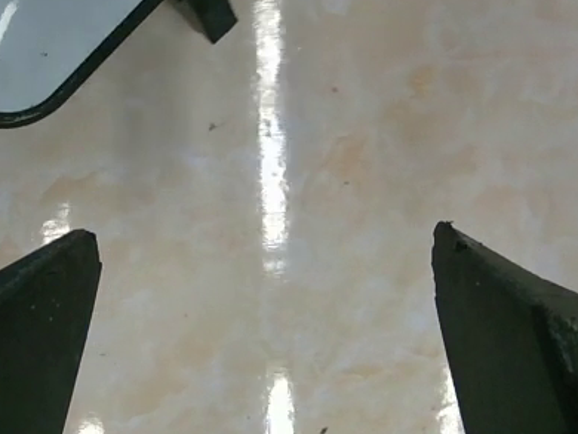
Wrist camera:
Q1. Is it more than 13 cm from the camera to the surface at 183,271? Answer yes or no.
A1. yes

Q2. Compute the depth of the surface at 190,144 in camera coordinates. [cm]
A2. Approximately 22.6 cm.

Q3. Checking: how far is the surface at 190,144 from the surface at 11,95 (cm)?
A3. Straight line: 7.5 cm.

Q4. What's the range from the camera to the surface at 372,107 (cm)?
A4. Maybe 25.1 cm.

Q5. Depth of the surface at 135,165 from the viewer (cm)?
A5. About 22.0 cm.

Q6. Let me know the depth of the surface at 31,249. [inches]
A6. Roughly 8.5 in from the viewpoint.

